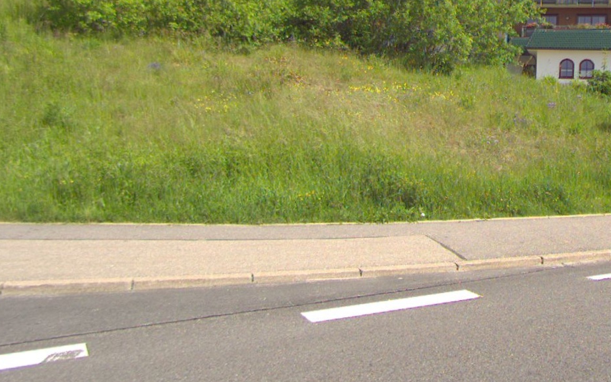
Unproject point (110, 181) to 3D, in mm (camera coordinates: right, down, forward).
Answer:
(-2455, -152, 8987)

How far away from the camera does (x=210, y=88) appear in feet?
46.4

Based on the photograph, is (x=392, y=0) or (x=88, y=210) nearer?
(x=88, y=210)

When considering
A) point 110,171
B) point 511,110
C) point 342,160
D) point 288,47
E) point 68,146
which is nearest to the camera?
point 110,171

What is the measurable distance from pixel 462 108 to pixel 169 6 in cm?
842

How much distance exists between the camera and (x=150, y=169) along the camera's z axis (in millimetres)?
9167

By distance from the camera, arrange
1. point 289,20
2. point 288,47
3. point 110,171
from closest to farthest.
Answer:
point 110,171, point 288,47, point 289,20

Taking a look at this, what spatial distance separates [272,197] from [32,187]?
2952mm

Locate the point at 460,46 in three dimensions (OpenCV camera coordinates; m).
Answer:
(4.29, -3.85, 17.41)

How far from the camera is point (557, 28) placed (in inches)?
1532

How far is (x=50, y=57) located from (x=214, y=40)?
447cm

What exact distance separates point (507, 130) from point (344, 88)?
4.05 meters

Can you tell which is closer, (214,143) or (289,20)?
(214,143)

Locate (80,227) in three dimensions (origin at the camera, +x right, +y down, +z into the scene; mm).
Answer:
(-2390, 355, 7693)

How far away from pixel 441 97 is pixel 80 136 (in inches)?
298

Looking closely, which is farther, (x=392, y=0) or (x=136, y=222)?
(x=392, y=0)

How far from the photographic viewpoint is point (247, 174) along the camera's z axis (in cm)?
914

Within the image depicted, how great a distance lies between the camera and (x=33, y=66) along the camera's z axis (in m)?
14.3

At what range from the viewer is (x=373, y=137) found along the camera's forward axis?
35.3 feet

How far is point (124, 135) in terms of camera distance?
10.5 metres

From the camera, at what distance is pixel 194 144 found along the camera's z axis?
384 inches

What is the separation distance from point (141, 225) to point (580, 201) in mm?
6175

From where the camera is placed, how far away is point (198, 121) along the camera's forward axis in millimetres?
12615
